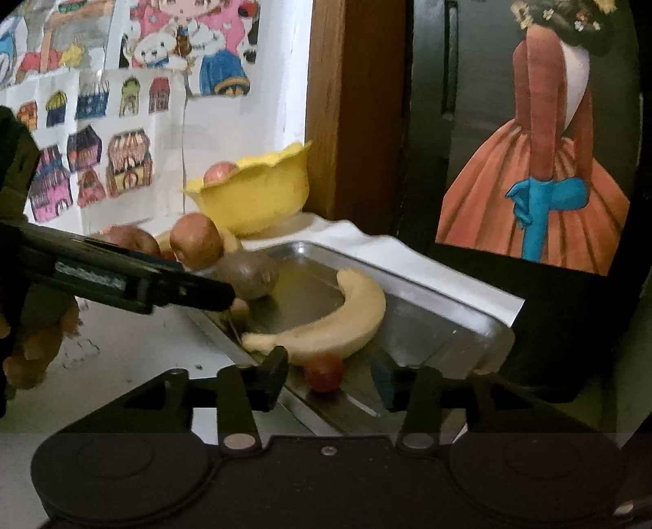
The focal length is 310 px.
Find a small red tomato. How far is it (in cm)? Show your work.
Position in the image: (324, 372)
Edges: (306, 380), (344, 367)
Apparent size = sqrt((344 - 306)^2 + (380 - 367)^2) = 40 px
Physical size ≈ 2.5 cm
Distance from the camera = focal length * physical size / apparent size = 310 * 2.5 / 40 = 19.4 cm
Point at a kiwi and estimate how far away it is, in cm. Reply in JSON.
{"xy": [252, 272], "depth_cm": 27.5}
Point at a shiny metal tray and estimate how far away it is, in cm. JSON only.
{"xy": [426, 327], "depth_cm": 25.9}
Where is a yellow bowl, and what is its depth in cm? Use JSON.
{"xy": [268, 188], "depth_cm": 37.8}
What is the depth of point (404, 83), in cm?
57.3
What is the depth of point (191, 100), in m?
0.41
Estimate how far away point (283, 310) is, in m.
0.28
